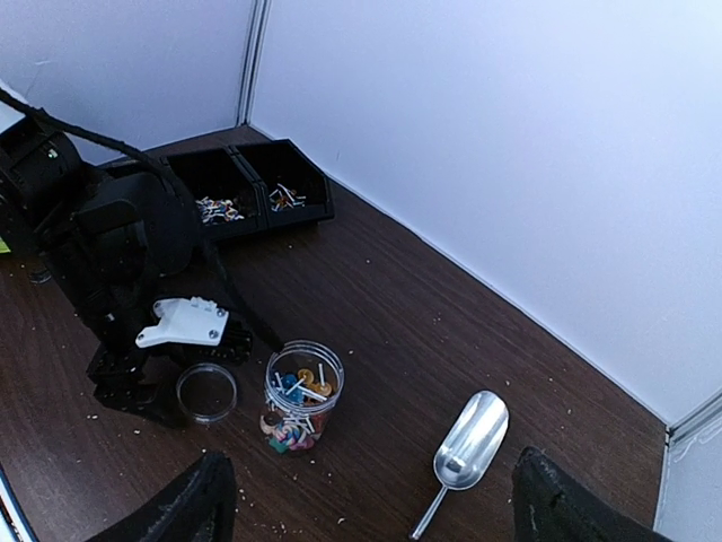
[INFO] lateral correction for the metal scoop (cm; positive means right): +10.1
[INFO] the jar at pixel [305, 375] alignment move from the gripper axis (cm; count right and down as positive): (-5.8, +13.6)
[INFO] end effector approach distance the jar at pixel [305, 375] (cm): 20.5
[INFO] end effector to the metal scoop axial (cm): 18.7
